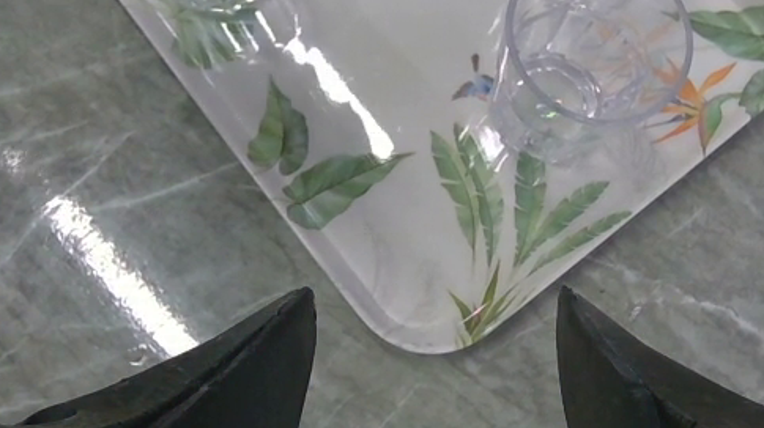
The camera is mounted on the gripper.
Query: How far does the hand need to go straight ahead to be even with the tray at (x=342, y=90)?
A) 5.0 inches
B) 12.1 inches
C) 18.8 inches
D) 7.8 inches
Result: D) 7.8 inches
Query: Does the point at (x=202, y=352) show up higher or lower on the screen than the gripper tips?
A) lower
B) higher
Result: A) lower
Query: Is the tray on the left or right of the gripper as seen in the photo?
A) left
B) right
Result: A) left
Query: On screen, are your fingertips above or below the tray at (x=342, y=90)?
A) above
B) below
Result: B) below
